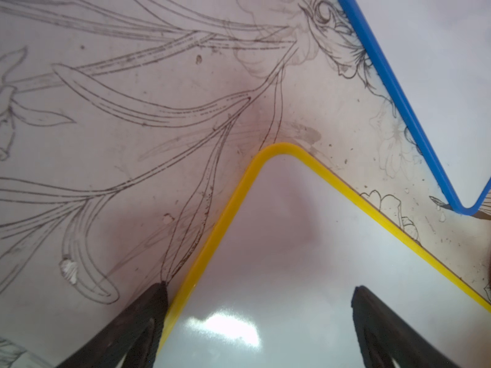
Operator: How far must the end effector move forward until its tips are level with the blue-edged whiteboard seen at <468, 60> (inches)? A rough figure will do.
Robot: 5 in from the fingertips.
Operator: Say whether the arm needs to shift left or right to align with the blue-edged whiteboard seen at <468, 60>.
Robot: Right.
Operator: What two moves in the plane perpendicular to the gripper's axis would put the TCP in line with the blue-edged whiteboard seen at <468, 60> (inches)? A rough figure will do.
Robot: Shift 6 in right and 4 in up.
